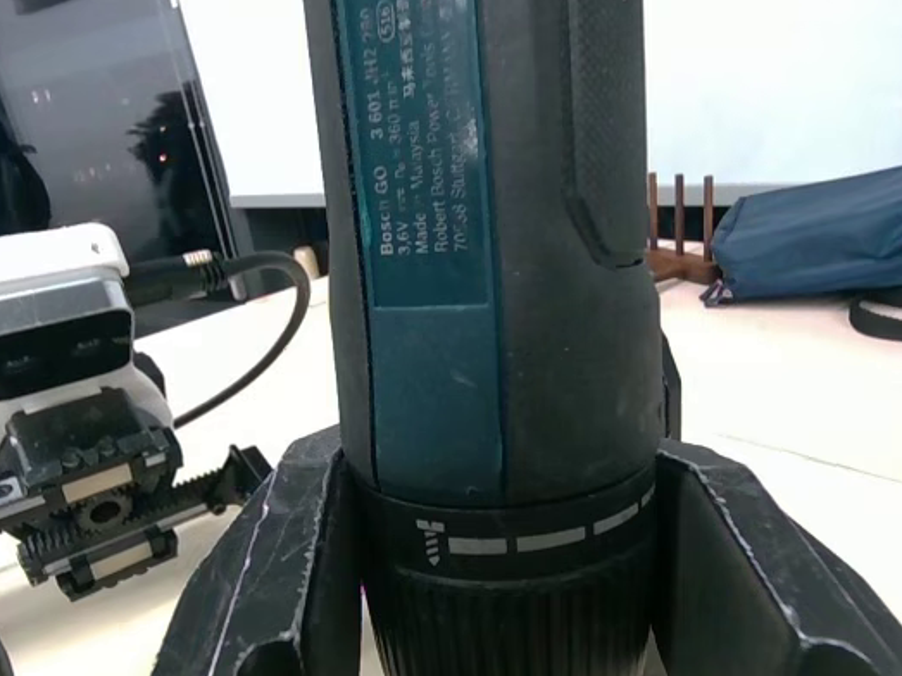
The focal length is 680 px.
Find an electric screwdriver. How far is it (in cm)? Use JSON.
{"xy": [478, 87], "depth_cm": 6.3}
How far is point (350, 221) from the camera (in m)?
0.069
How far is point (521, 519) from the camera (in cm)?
6.9
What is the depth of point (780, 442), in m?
0.363
